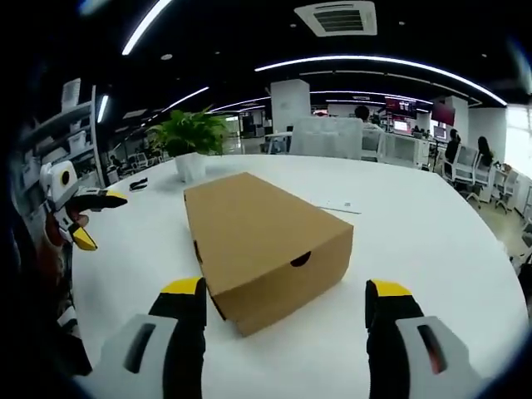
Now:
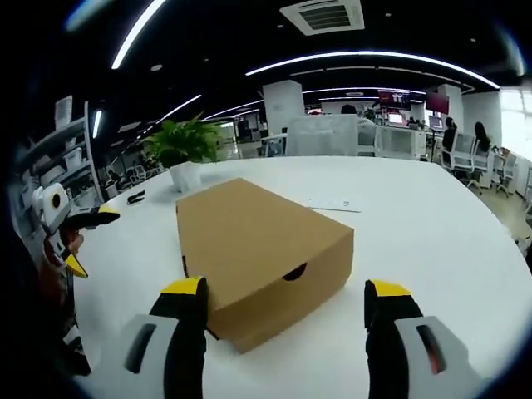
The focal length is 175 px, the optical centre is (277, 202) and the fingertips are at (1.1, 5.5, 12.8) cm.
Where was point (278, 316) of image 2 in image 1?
[280, 302]
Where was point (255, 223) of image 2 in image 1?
[262, 215]
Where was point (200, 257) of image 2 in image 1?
[208, 244]
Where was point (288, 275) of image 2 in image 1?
[294, 261]
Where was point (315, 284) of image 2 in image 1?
[314, 276]
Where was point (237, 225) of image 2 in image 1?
[245, 216]
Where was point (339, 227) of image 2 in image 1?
[339, 223]
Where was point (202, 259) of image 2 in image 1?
[210, 247]
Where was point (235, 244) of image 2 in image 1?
[243, 233]
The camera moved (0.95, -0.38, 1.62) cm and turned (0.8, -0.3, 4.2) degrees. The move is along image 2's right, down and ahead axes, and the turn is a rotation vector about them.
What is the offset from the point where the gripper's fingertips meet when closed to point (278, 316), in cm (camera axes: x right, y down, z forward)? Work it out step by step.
Same point in image 1: (280, 302)
Lens distortion: too large to triangulate
Estimated depth ~ 13.6 cm
Right of the camera ~ 0.1 cm
Down from the camera ~ 10.4 cm
Offset = (right, down, depth) - fingertips = (0.1, 10.4, 13.6) - (1.1, 5.5, 12.8) = (-1.0, 4.9, 0.8) cm
Between the fingers? no
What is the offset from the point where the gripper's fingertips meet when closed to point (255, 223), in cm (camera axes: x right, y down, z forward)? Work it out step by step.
Same point in image 1: (262, 215)
Lens distortion: small
Without the rotation = (262, 215) rotated by (-0.8, 0.3, -4.2) degrees = (264, 218)
Shift in x = 264 - 255 = 9 px, too small to triangulate
Estimated depth ~ 19.9 cm
Right of the camera = (x - centre x) * depth / focal length = (255 - 277) * 19.9 / 175 = -2.5 cm
Down from the camera = (y - centre y) * depth / focal length = (223 - 202) * 19.9 / 175 = 2.4 cm
Offset = (right, down, depth) - fingertips = (-2.5, 2.4, 19.9) - (1.1, 5.5, 12.8) = (-3.6, -3.1, 7.1) cm
Between the fingers? no
